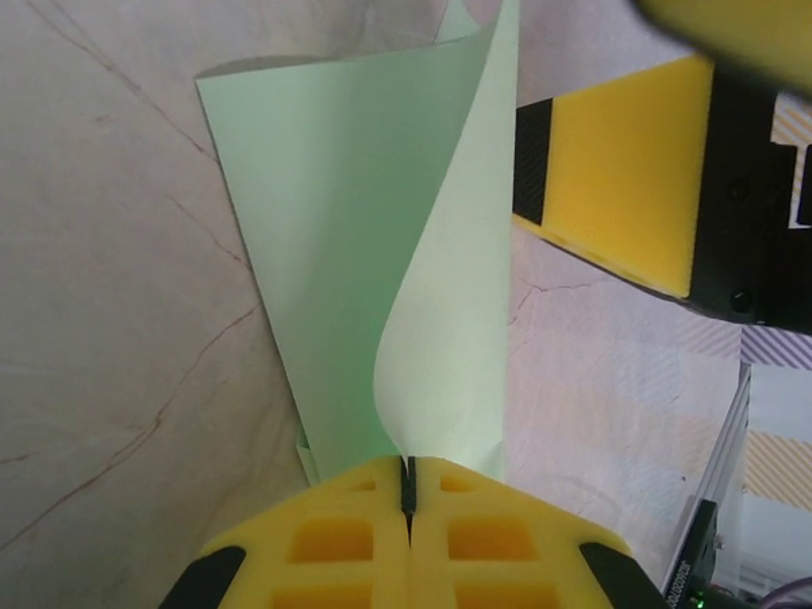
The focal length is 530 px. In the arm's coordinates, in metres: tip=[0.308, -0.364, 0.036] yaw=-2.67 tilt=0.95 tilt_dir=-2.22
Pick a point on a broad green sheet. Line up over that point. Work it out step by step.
Broad green sheet: pixel (366, 166)
Going straight down, the gripper lands at: (346, 464)
Error right in the picture: about 0.002 m
Error up in the picture: about 0.056 m
Picture right, in the arm's axes = (cos(yaw), sin(yaw)) = (cos(-2.67), sin(-2.67)) = (-0.891, -0.454)
Picture up, in the arm's axes = (-sin(yaw), cos(yaw)) = (0.454, -0.891)
Move = error right * picture right + error up * picture up = 0.002 * (-0.891, -0.454) + 0.056 * (0.454, -0.891) = (0.024, -0.051) m
Goal = tip + move = (0.308, -0.364) + (0.024, -0.051) = (0.332, -0.415) m
Distance to move = sqrt(0.024^2 + (-0.051)^2) = 0.056 m
Lined up before moving (within 0.02 m)? 0.056 >= 0.02, so no
